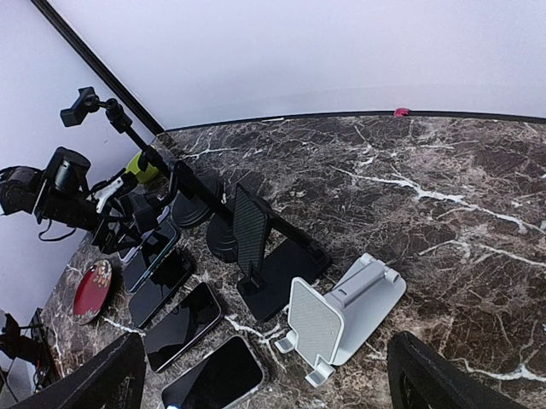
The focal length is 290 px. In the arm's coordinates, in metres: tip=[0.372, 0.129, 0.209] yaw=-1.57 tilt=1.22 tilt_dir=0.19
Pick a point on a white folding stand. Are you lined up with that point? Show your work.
White folding stand: at (333, 324)
Where the gripper would land, going straight down: (366, 386)
Error right in the picture ≈ -0.008 m
Error up in the picture ≈ 0.048 m
Picture right, in the arm's axes = (cos(yaw), sin(yaw)) = (cos(-1.57), sin(-1.57)) = (0.001, -1.000)
Picture up, in the arm's axes = (-sin(yaw), cos(yaw)) = (1.000, 0.001)
Move = error right × picture right + error up × picture up = -0.008 × (0.001, -1.000) + 0.048 × (1.000, 0.001) = (0.048, 0.008) m
New position = tip + move = (0.372, 0.129) + (0.048, 0.008) = (0.420, 0.137) m
Distance to move = √(0.048² + 0.008²) = 0.049 m
Lined up (within 0.02 m)? 0.049 ≥ 0.02, so no
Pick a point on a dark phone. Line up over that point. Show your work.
Dark phone: at (194, 317)
Where the gripper would land, going straight down: (366, 386)
Error right in the picture ≈ -0.216 m
Error up in the picture ≈ 0.110 m
Picture right, in the arm's axes = (cos(yaw), sin(yaw)) = (cos(-1.57), sin(-1.57)) = (0.001, -1.000)
Picture up, in the arm's axes = (-sin(yaw), cos(yaw)) = (1.000, 0.001)
Move = error right × picture right + error up × picture up = -0.216 × (0.001, -1.000) + 0.110 × (1.000, 0.001) = (0.110, 0.216) m
New position = tip + move = (0.372, 0.129) + (0.110, 0.216) = (0.482, 0.345) m
Distance to move = √(0.110² + 0.216²) = 0.242 m
Lined up already (within 0.02 m)? 0.242 ≥ 0.02, so no
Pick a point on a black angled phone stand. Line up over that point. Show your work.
Black angled phone stand: at (264, 285)
Where the gripper would land, going straight down: (366, 386)
Error right in the picture ≈ -0.080 m
Error up in the picture ≈ 0.109 m
Picture right, in the arm's axes = (cos(yaw), sin(yaw)) = (cos(-1.57), sin(-1.57)) = (0.001, -1.000)
Picture up, in the arm's axes = (-sin(yaw), cos(yaw)) = (1.000, 0.001)
Move = error right × picture right + error up × picture up = -0.080 × (0.001, -1.000) + 0.109 × (1.000, 0.001) = (0.109, 0.080) m
New position = tip + move = (0.372, 0.129) + (0.109, 0.080) = (0.481, 0.209) m
Distance to move = √(0.109² + 0.080²) = 0.135 m
Lined up already (within 0.02 m)? 0.135 ≥ 0.02, so no
